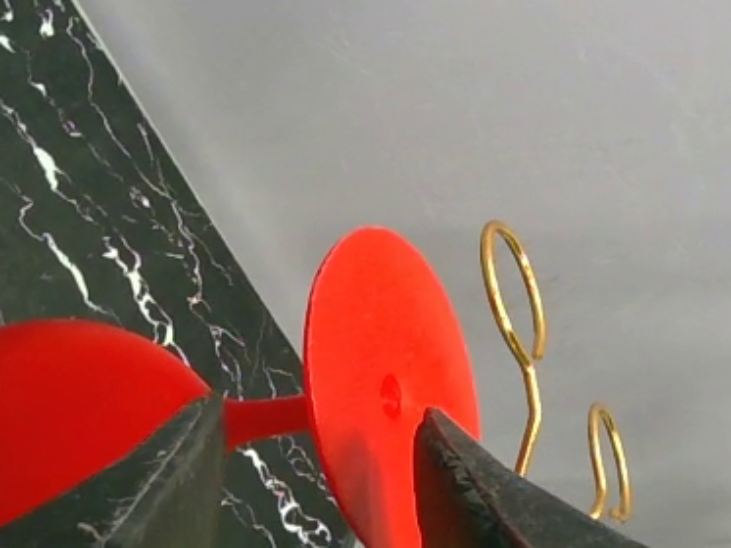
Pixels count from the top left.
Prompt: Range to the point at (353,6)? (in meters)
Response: I'd say 0.522 meters.

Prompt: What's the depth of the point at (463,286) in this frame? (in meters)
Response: Maybe 0.629 meters.

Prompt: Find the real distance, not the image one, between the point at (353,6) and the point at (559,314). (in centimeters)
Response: About 28.2 centimeters.

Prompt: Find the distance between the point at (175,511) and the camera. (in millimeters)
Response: Looks like 95 millimeters.

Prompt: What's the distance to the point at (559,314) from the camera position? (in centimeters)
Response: The depth is 61.8 centimeters.

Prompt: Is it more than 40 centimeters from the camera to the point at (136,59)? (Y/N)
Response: Y.

